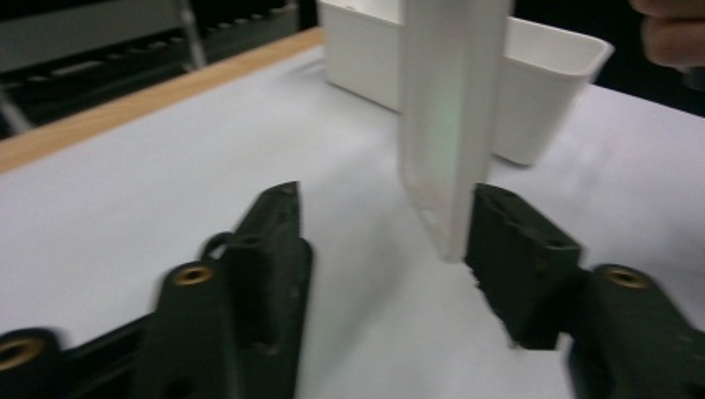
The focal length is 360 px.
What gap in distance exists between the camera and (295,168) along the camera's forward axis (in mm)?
324

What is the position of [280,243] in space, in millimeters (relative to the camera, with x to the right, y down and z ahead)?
(-16, 10, 79)

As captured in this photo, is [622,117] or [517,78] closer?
[517,78]

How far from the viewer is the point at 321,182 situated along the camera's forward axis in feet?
1.02

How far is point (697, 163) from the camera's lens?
346 mm

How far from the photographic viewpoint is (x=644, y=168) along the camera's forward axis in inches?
13.34

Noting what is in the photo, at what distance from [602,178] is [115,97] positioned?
1888mm

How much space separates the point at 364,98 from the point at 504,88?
6.50 inches

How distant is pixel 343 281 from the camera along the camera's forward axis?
0.789ft

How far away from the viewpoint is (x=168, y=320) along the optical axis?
5.6cm

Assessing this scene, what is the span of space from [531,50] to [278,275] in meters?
0.39

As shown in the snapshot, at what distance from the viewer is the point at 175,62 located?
6.204 ft

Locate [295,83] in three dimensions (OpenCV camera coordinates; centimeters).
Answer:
(-7.0, -14.2, 44.0)

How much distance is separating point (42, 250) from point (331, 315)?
0.691 ft

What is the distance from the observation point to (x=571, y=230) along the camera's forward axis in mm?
279

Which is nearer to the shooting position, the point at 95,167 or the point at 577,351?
the point at 577,351

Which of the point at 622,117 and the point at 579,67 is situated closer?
the point at 579,67
